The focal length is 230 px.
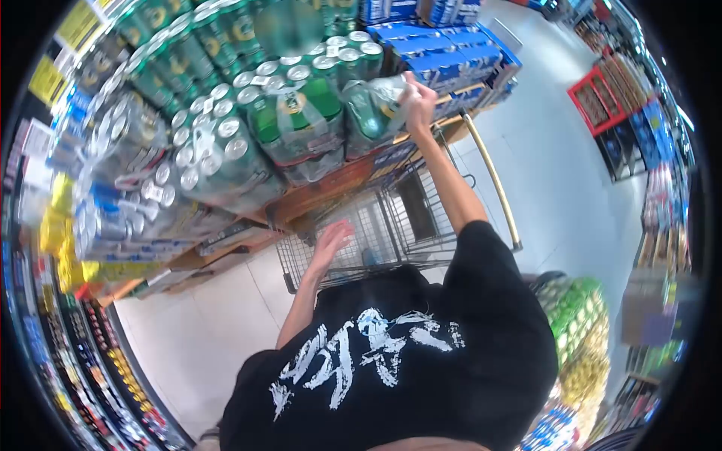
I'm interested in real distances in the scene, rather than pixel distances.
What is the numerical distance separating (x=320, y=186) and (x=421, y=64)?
610 millimetres

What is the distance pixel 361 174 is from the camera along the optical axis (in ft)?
3.184

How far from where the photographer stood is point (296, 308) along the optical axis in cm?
47.0

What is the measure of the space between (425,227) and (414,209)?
0.086 meters

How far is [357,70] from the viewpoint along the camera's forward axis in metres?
0.503

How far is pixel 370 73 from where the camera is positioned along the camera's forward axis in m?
0.527

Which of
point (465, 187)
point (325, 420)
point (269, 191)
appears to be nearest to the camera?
point (325, 420)

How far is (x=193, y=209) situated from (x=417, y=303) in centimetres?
58.9

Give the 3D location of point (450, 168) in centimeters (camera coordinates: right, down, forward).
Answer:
(18.4, -10.5, 40.2)

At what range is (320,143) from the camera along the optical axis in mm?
520

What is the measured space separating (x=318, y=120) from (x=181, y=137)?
1.165 ft

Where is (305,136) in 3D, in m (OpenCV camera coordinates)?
(-0.101, -0.185, 0.454)

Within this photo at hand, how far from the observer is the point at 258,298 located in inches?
53.05

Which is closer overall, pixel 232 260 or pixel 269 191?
pixel 269 191

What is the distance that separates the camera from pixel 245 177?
0.491m

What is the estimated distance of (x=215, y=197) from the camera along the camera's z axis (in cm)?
49.8

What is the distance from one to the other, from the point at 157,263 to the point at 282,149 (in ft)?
2.316

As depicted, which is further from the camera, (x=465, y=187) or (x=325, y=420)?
(x=465, y=187)

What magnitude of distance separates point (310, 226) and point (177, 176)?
0.831 meters

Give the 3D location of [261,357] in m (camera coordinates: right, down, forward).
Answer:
(-0.161, 0.235, 0.333)

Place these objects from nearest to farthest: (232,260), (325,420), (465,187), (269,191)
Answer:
(325,420) → (465,187) → (269,191) → (232,260)

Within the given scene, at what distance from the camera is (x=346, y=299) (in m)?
0.563

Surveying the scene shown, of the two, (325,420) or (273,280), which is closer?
(325,420)
